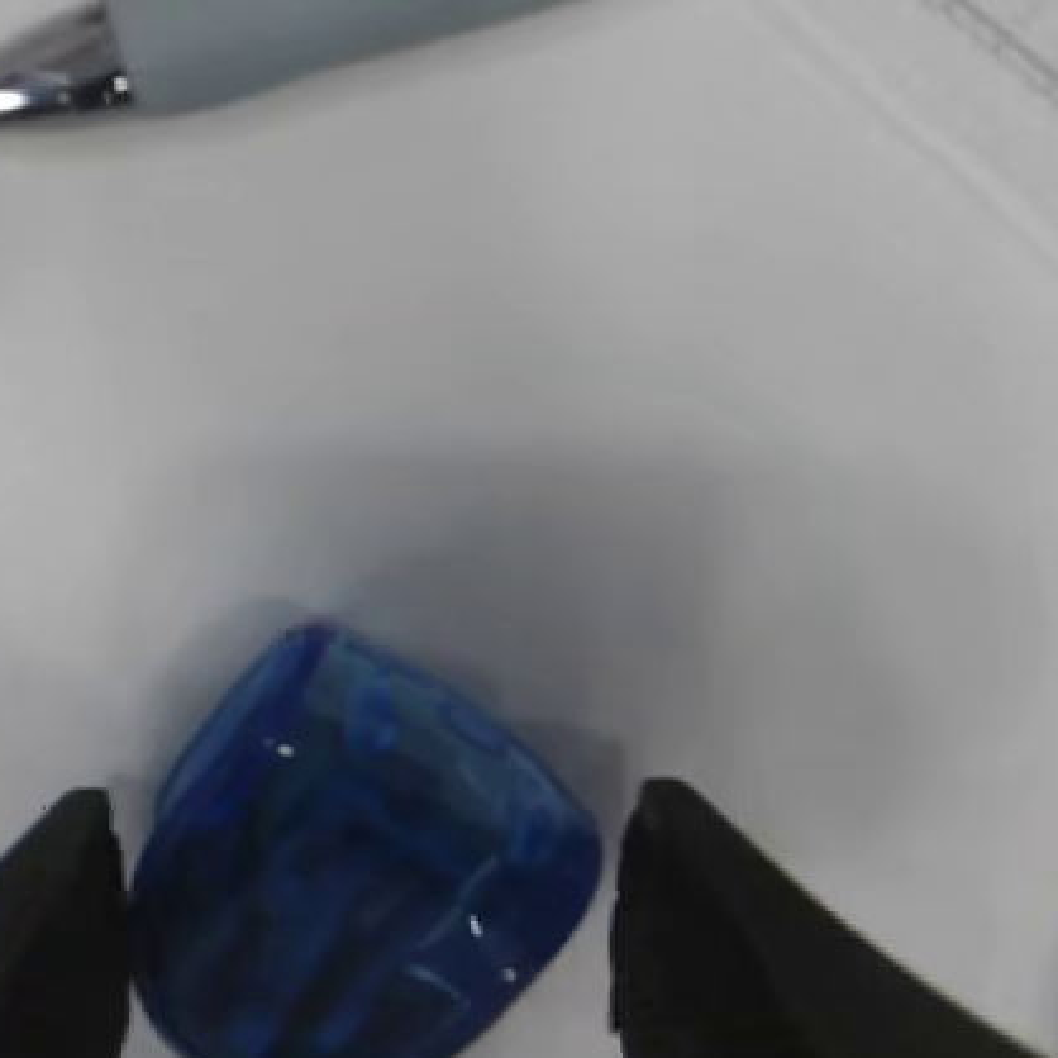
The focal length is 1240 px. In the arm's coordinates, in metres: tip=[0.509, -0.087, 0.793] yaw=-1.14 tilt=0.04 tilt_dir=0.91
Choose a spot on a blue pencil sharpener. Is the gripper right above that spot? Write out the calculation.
Blue pencil sharpener: pixel (358, 874)
Going straight down, the gripper lands at: (363, 819)
Offset right in the picture ≈ 0.000 m
Offset up in the picture ≈ 0.002 m
Picture right, in the arm's axes = (cos(yaw), sin(yaw)) = (cos(-1.14), sin(-1.14)) = (0.418, -0.909)
Picture up, in the arm's axes = (-sin(yaw), cos(yaw)) = (0.909, 0.418)
Move = offset right × picture right + offset up × picture up = 0.000 × (0.418, -0.909) + 0.002 × (0.909, 0.418) = (0.002, 0.001) m
New position = tip + move = (0.509, -0.087) + (0.002, 0.001) = (0.511, -0.086) m
Distance to move = √(0.002² + 0.001²) = 0.002 m
Lined up (within 0.02 m)? 0.002 < 0.02, so yes
